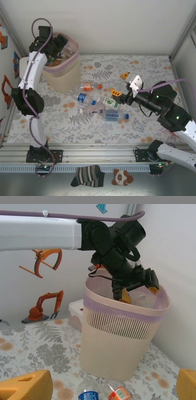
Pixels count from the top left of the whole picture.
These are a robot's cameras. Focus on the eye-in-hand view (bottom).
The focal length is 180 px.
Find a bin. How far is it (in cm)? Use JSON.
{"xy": [117, 341], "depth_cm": 51.6}
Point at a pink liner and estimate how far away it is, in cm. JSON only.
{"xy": [122, 311], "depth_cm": 45.5}
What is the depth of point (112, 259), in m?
0.41
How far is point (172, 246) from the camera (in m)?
0.74
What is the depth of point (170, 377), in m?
0.67
